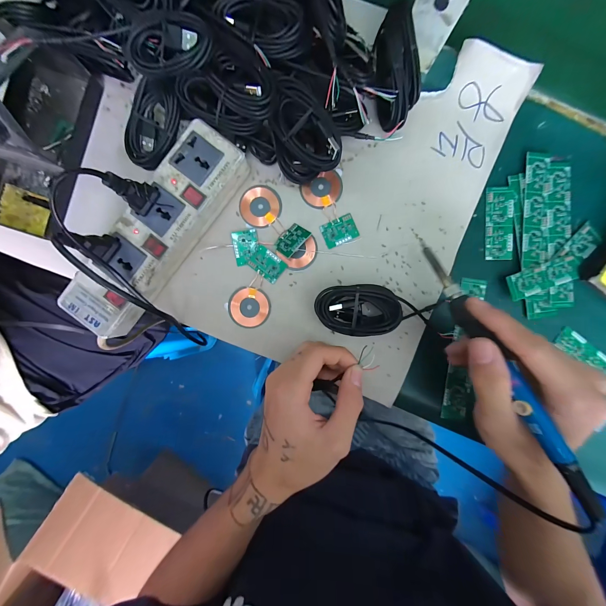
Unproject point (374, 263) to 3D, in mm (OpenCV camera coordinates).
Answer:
(73, -40, 259)

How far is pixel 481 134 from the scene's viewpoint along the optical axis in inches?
10.08

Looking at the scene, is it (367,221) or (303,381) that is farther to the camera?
(367,221)

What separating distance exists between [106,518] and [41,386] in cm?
37.4

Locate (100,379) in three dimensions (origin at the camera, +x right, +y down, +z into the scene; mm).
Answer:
(-369, 140, 466)

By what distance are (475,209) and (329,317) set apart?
0.185m

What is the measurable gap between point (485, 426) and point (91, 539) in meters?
0.790

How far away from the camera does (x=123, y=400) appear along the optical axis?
1014mm

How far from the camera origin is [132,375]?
39.43 inches

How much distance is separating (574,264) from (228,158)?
1.154ft

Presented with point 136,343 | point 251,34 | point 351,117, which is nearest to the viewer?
point 251,34

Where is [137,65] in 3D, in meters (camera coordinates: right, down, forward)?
(-0.133, -0.192, 0.206)

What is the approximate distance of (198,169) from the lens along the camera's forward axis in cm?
22.7

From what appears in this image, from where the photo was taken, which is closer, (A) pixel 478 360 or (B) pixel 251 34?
(A) pixel 478 360

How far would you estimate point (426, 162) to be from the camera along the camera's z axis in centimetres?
25.8

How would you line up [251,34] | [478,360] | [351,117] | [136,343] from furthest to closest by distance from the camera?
[136,343] → [351,117] → [251,34] → [478,360]

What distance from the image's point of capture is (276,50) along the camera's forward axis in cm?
20.7

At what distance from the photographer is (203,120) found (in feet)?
0.754

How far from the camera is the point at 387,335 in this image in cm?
26.4

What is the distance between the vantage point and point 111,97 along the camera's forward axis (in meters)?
0.257

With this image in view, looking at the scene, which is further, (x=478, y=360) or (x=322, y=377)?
(x=322, y=377)

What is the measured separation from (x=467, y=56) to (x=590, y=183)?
0.586ft

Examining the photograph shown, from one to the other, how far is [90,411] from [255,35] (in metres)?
1.292
